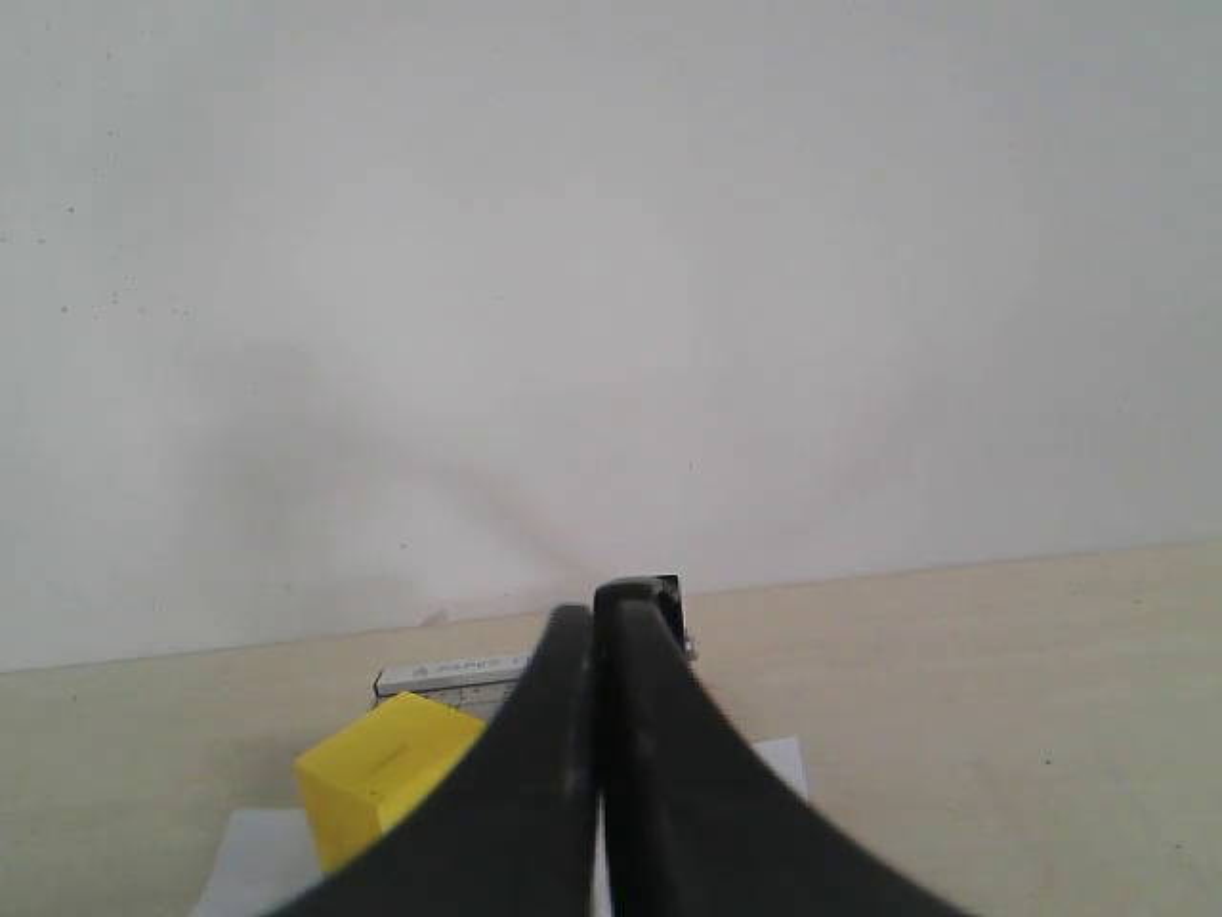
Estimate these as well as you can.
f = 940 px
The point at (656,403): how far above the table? 14.9 centimeters
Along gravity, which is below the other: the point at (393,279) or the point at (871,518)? the point at (871,518)
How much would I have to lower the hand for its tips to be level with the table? 25.8 centimeters
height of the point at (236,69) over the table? 40.5 centimeters
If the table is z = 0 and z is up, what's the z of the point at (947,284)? 20.2 centimeters
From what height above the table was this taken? 32.1 centimeters
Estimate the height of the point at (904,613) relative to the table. 0.0 centimeters
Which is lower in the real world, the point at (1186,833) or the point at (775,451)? the point at (1186,833)
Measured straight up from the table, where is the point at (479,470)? 11.7 centimeters
